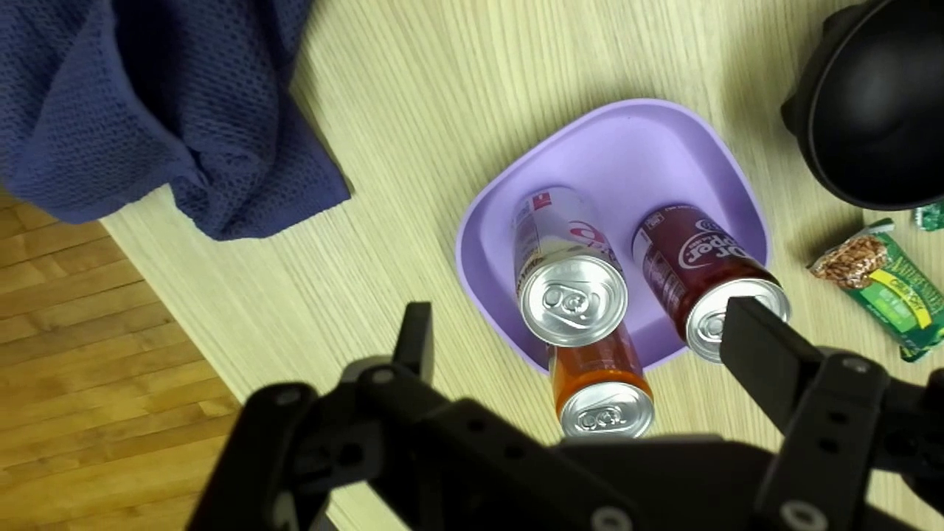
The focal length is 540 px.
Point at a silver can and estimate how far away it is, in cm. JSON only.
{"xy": [571, 292], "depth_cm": 26.7}
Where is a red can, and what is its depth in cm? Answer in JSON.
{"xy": [699, 270], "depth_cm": 28.6}
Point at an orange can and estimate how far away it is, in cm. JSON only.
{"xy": [605, 404], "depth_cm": 29.8}
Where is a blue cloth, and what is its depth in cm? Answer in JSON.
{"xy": [145, 100], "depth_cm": 27.8}
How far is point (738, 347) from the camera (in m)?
0.152
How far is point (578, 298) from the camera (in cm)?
26.7
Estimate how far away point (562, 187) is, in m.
0.351
